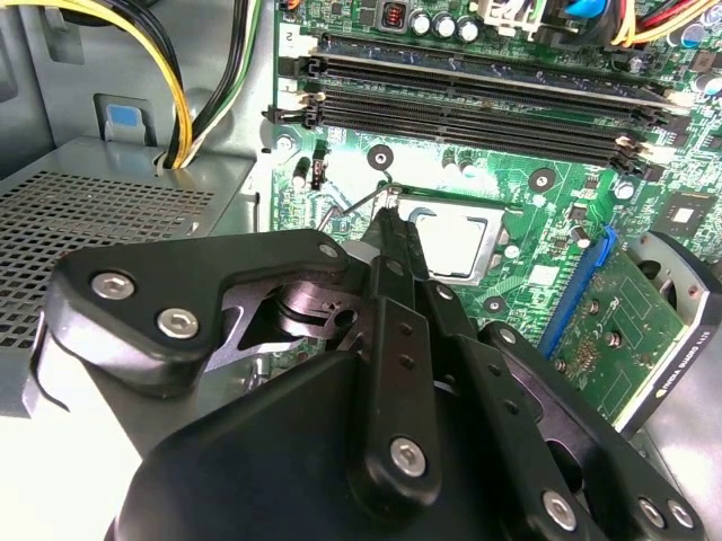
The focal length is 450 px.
**Question:** At what distance from the camera does the cpu at column 457, row 240 appear?
**Answer:** 0.219 m

**Question:** Estimate the distance between the camera and the graphics card at column 633, row 328.
**Answer:** 0.184 m

**Question:** From the camera, how far is the spot at pixel column 183, row 76?
**Answer:** 0.194 m

**Question:** Distance of the spot at pixel column 372, row 19 from the lens?
**Answer:** 0.169 m

**Question:** Relative to the camera, is the spot at pixel column 648, row 469 nearer than the spot at pixel column 635, row 277?
**Answer:** Yes

**Question:** Give me the range from the camera to the spot at pixel column 604, row 282.
**Answer:** 0.207 m

